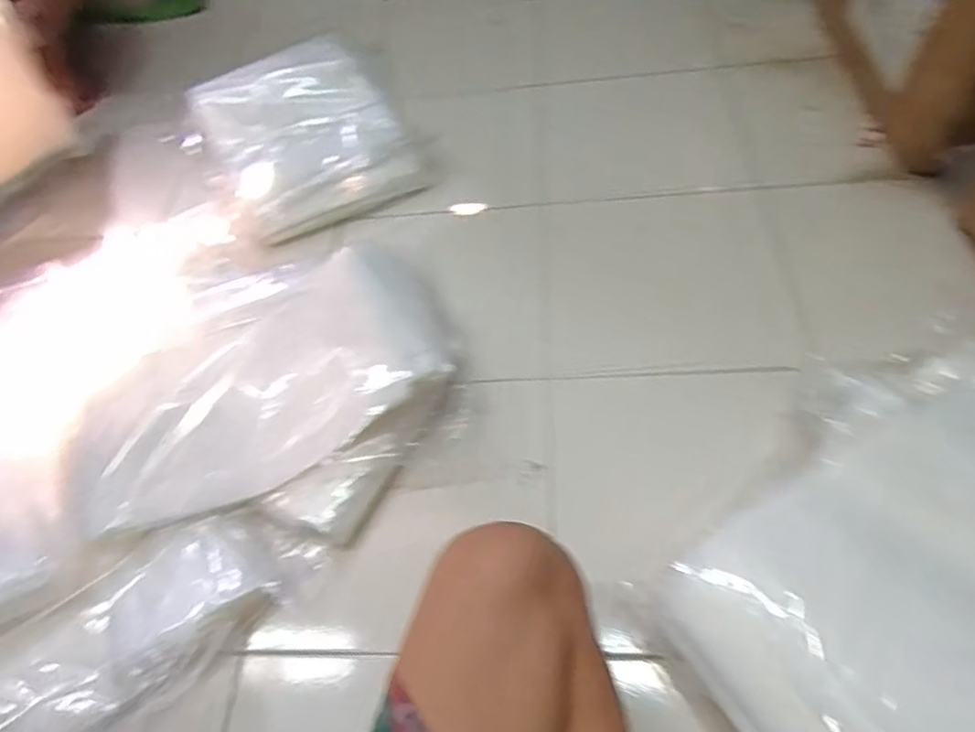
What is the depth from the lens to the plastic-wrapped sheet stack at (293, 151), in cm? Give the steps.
Opposite edges: (221, 174), (392, 102)
True span across the line of sight ≈ 28.8 cm
Span in pixels = √((392 - 221)² + (174 - 102)²) = 186 px
Focal length ≈ 630 px
Distance from the camera = focal length · true span / span in pixels = 630 · 28.8 / 186 = 97.5 cm
